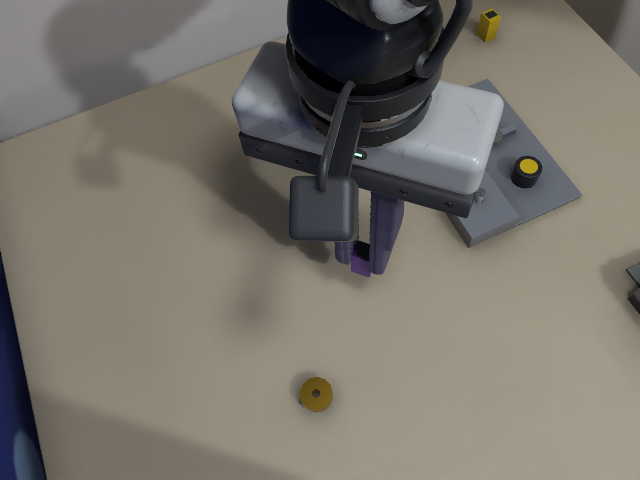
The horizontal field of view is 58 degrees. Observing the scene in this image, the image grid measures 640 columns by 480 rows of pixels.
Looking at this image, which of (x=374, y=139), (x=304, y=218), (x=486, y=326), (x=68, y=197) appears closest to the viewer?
(x=304, y=218)

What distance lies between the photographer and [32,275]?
0.522 metres

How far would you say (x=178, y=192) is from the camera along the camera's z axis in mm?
555

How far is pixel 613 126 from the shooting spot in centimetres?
56.0

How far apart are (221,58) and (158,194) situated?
230 millimetres

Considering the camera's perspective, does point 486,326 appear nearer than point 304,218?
No

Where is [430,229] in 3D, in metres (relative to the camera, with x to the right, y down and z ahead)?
(0.100, -0.010, 0.519)

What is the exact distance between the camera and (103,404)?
1.520 feet

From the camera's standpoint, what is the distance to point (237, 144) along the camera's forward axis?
57.8 centimetres

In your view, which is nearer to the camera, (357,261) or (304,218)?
(304,218)

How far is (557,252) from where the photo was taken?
1.645ft

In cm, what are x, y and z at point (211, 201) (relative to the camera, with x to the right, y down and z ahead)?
(-10.4, -3.7, 54.8)

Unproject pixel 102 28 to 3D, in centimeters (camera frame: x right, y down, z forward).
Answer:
(-22.7, -22.1, 59.8)

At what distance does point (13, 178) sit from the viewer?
57.5 centimetres

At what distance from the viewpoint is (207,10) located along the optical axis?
24.95 inches

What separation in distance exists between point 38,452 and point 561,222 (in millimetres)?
489

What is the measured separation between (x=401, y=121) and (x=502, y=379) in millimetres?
278

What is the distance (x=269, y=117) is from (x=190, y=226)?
0.275 meters

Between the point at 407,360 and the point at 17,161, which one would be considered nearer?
the point at 407,360

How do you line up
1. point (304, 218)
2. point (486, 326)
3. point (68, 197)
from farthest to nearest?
point (68, 197) > point (486, 326) > point (304, 218)

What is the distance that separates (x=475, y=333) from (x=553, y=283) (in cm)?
8.3

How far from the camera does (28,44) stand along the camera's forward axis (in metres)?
0.578

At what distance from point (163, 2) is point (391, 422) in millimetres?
477
